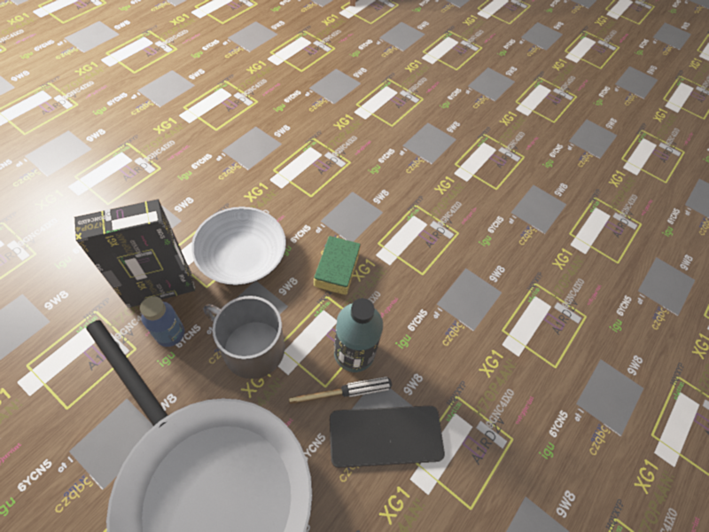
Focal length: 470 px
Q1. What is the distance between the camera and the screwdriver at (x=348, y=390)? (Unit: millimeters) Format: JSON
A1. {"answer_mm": 679}

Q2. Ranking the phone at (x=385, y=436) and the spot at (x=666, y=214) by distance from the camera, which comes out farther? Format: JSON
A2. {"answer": "spot at (x=666, y=214)"}

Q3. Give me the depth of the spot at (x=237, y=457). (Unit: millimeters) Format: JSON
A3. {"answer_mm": 635}

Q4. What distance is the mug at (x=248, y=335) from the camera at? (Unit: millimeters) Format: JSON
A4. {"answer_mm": 725}

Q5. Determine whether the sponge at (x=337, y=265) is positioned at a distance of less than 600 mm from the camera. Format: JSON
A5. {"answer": false}

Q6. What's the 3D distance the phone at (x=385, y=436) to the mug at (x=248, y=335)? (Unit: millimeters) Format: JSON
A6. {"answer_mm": 253}

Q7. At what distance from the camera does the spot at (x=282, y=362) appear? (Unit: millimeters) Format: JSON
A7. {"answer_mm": 711}

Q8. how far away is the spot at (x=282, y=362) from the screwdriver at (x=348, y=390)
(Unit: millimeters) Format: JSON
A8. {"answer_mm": 111}

